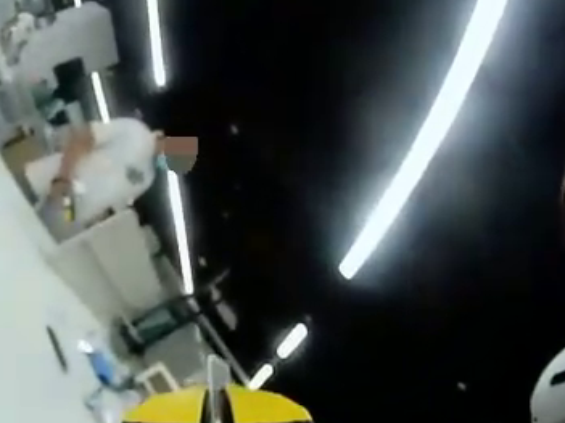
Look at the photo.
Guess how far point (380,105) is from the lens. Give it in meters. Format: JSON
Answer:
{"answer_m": 2.37}
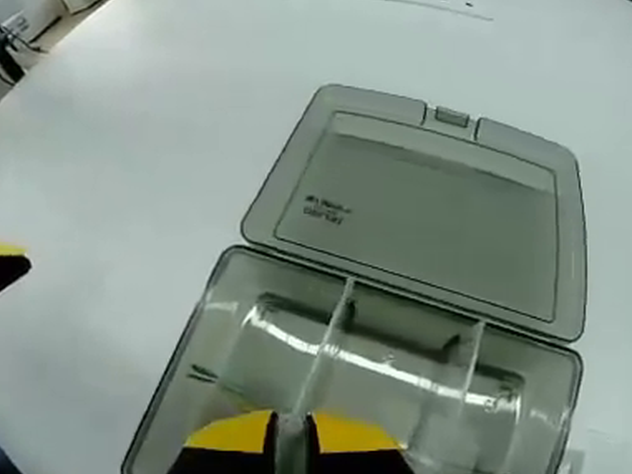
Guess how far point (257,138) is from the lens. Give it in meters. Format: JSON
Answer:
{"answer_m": 0.25}
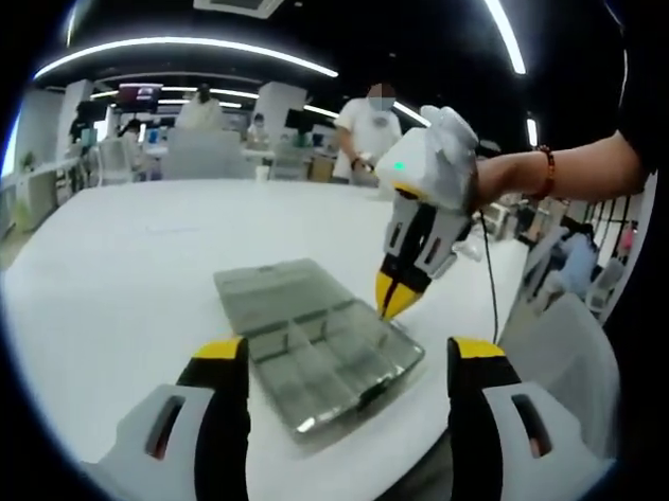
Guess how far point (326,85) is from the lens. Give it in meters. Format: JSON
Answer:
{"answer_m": 4.11}
